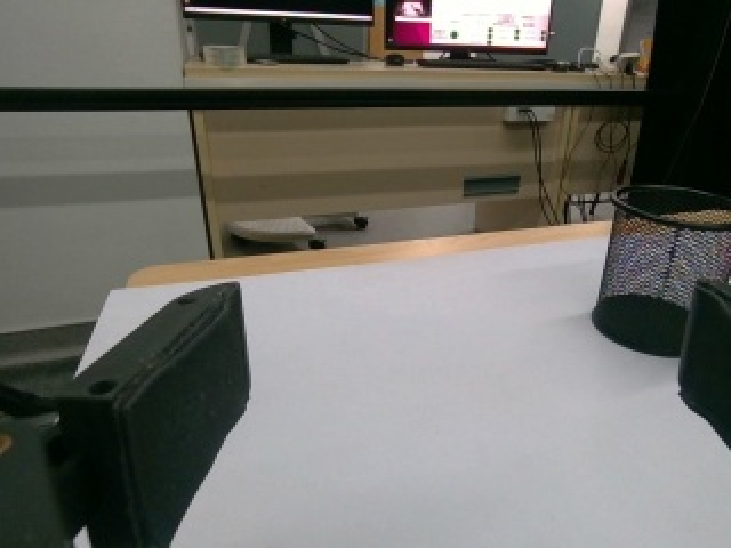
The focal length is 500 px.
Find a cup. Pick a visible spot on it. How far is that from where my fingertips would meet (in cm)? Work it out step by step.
Where the fingertips would meet: at (457, 302), depth: about 11.2 cm
Cup: at (681, 224), depth: about 29.7 cm
Ahead = object depth - fingertip depth = 29.7 - 11.2 = 18.5 cm
Right of the fingertips: about 15.3 cm
Down from the fingertips: about -3.6 cm
Total distance = sqrt(ahead^2 + right^2 + down^2) = sqrt(18.5^2 + 15.3^2 + (-3.6)^2) = 24.3 cm
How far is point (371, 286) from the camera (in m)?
0.42
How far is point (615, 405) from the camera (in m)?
0.29
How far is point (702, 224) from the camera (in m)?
0.29
